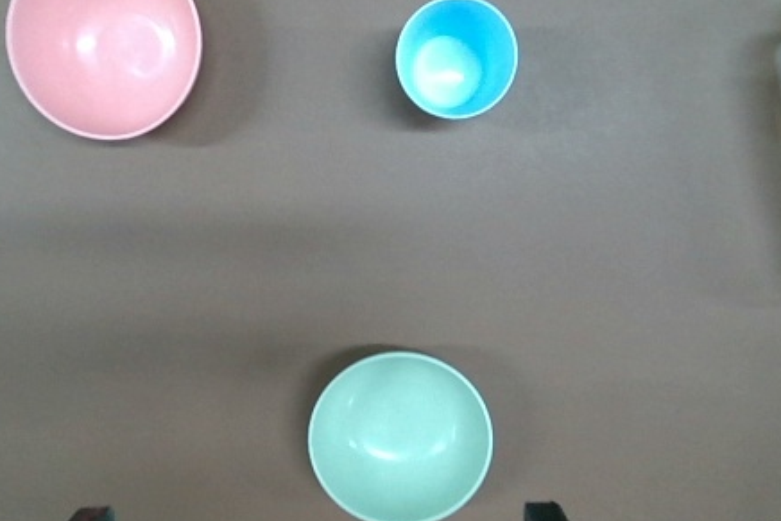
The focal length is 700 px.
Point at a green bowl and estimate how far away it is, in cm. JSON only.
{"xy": [402, 427], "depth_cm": 55.2}
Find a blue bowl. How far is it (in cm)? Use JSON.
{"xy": [457, 51], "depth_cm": 50.1}
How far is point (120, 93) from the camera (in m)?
0.512
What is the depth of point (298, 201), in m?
0.532
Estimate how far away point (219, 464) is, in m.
0.569
